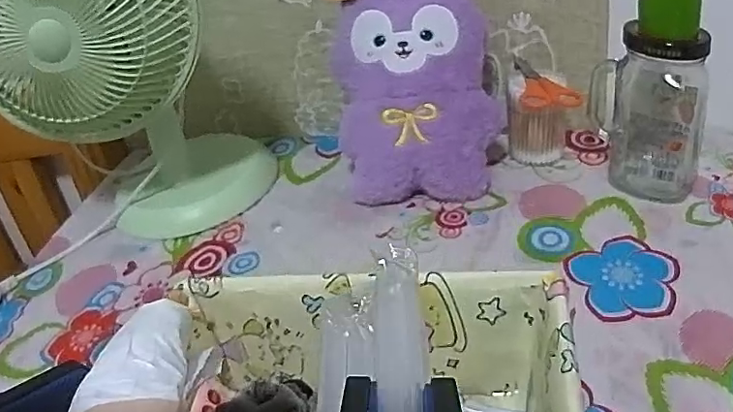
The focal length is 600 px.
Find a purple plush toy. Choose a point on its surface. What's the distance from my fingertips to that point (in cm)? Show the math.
Where the fingertips would meet: at (401, 410), depth ≈ 12.9 cm
Purple plush toy: at (419, 122), depth ≈ 47.3 cm
Forward = object depth - fingertip depth = 47.3 - 12.9 = 34.4 cm
Right of the fingertips ≈ 1.8 cm
Down from the fingertips ≈ -13.6 cm
Total distance = √(forward² + right² + down²) = √(34.4² + 1.8² + (-13.6)²) = 37.0 cm
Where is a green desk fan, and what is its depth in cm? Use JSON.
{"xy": [75, 17], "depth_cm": 35.1}
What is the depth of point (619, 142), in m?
0.46
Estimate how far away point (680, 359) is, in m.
0.34
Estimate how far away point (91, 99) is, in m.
0.40
